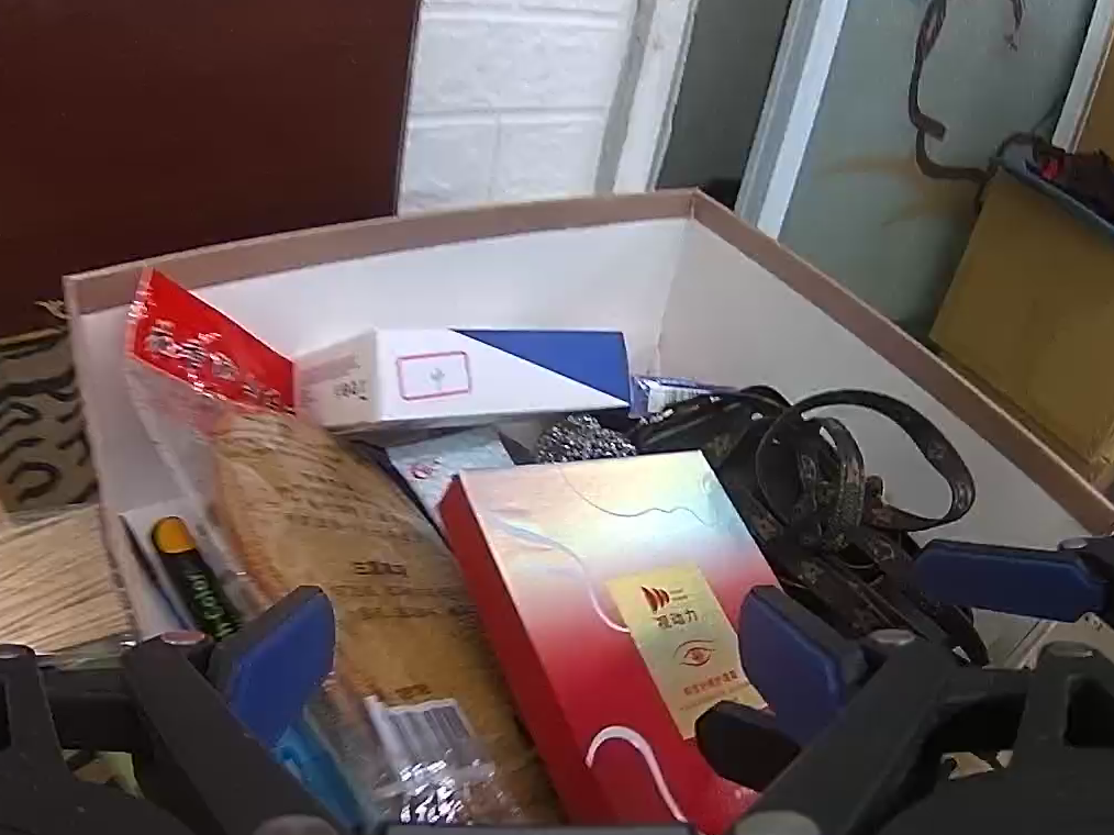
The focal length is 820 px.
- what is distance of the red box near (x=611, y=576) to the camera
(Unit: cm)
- 22.8 centimetres
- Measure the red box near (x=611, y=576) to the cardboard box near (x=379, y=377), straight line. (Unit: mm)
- 100 millimetres
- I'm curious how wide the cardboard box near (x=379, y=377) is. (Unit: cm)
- 3.3 centimetres
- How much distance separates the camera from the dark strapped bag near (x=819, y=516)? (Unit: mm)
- 274 millimetres
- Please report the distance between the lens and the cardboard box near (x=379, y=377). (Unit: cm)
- 26.6 centimetres
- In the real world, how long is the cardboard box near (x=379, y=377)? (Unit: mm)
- 132 millimetres
